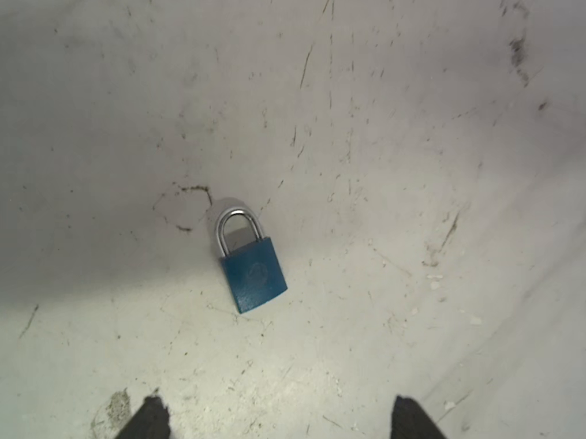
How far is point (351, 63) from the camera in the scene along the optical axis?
0.642 feet

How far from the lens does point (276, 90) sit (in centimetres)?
18.2

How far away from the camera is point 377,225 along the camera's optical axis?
0.671 feet

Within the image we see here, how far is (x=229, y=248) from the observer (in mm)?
178

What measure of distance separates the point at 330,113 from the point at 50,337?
15.2cm

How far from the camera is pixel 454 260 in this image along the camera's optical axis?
0.733 feet

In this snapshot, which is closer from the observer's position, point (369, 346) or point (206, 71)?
point (206, 71)

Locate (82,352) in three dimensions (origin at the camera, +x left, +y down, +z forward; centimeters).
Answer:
(8.5, 5.0, 15.8)

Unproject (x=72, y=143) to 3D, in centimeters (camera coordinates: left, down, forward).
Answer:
(8.8, -2.9, 15.3)

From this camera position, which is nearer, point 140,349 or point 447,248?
point 140,349

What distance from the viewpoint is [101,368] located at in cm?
16.1

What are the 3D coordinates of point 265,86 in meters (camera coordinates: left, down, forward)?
(0.013, -0.059, 0.180)

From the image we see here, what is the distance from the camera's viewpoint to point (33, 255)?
0.493 ft

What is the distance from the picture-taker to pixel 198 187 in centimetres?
17.1

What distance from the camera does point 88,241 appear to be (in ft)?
0.514

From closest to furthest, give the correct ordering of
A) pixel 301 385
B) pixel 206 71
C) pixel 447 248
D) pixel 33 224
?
pixel 33 224 → pixel 206 71 → pixel 301 385 → pixel 447 248

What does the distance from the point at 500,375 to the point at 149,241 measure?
0.214m

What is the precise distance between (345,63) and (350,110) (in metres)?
0.022

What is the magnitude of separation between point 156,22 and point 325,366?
6.62 inches

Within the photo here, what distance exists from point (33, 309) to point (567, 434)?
1.030ft

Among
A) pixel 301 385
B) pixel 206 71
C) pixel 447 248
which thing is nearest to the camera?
pixel 206 71

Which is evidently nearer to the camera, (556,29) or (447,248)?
(447,248)

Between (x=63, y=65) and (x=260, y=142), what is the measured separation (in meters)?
0.085
